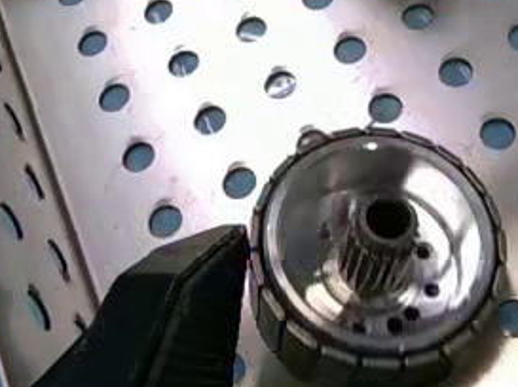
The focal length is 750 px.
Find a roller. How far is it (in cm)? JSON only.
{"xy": [380, 264], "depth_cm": 9.9}
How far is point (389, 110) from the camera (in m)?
0.136
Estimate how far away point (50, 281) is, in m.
0.114
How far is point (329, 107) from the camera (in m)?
0.137
